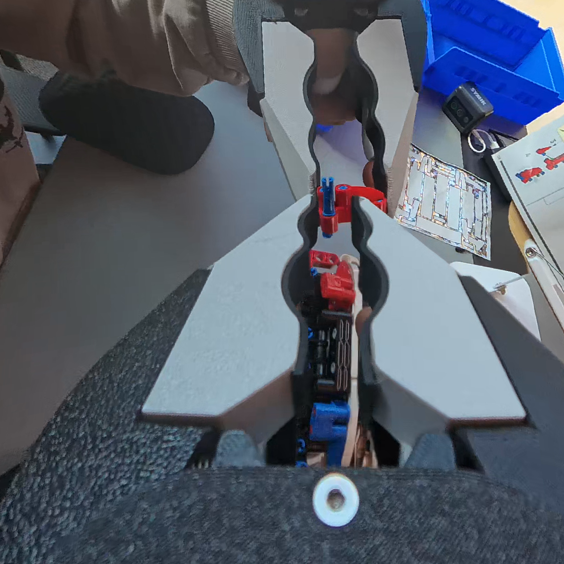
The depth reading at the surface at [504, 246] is 59 cm.
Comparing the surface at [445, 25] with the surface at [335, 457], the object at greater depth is the surface at [445, 25].
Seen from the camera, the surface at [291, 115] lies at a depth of 17 cm.
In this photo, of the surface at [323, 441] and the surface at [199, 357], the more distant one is the surface at [323, 441].
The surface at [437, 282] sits 9 cm from the camera.
